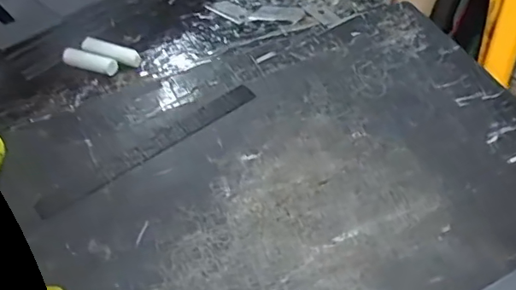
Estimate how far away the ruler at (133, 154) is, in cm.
30.8
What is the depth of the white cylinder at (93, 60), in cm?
37.8
